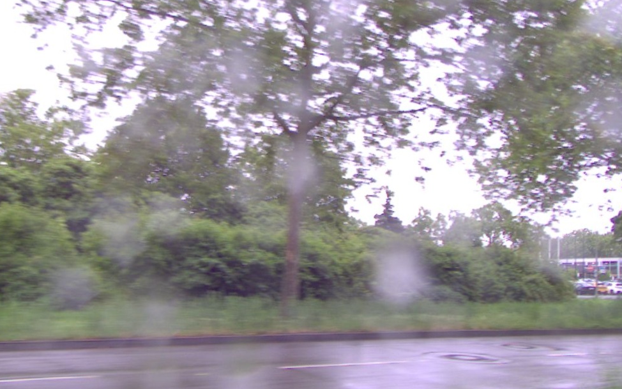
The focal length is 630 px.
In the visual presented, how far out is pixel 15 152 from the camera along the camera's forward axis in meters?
30.2

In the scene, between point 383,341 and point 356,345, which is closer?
point 356,345

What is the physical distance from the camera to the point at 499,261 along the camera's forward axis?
37.2m

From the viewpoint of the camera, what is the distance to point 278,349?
11678 millimetres

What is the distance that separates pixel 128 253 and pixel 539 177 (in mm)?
15103

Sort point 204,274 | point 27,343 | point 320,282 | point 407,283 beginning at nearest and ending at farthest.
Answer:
point 27,343
point 204,274
point 320,282
point 407,283

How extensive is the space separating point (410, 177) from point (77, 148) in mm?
23630

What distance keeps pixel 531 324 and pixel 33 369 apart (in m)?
12.9

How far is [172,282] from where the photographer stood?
74.9 feet

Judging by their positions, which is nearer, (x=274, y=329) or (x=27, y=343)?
(x=27, y=343)

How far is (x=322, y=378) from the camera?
8618 mm

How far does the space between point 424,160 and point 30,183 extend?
17547mm

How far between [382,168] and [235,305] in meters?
9.33

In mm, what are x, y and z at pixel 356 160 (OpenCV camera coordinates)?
(1441, -1053, 21561)

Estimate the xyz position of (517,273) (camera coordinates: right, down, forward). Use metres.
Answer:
(11.66, 4.47, 38.05)

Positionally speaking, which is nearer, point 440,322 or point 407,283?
point 440,322

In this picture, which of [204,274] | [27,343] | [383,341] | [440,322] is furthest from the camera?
[204,274]

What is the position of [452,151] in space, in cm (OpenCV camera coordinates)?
(392, -112, 1899)

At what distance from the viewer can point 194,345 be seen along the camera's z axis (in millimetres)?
12444

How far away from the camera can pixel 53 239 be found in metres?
20.4

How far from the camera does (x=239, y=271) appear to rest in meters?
23.4

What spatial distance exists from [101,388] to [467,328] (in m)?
9.27

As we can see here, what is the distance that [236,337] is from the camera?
12.8 meters
